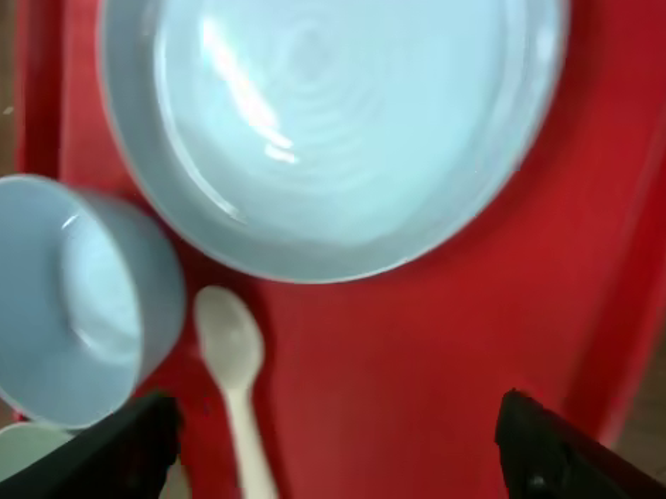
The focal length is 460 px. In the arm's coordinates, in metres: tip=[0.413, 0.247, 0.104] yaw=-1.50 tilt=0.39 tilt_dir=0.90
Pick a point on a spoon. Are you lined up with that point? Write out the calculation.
Spoon: pixel (231, 338)
Going straight down, the gripper lands at: (410, 283)
Error right in the image ~ -0.084 m
Error up in the image ~ -0.032 m
Image right, in the arm's axes = (cos(yaw), sin(yaw)) = (cos(-1.50), sin(-1.50)) = (0.071, -0.997)
Image up, in the arm's axes = (-sin(yaw), cos(yaw)) = (0.997, 0.071)
Move = error right * image right + error up * image up = -0.084 * (0.071, -0.997) + (-0.032) * (0.997, 0.071) = (-0.038, 0.081) m
Goal = tip + move = (0.413, 0.247) + (-0.038, 0.081) = (0.375, 0.328) m
Length of the move = sqrt((-0.038)**2 + 0.081**2) = 0.089 m
Lined up (within 0.02 m)? 0.089 >= 0.02, so no
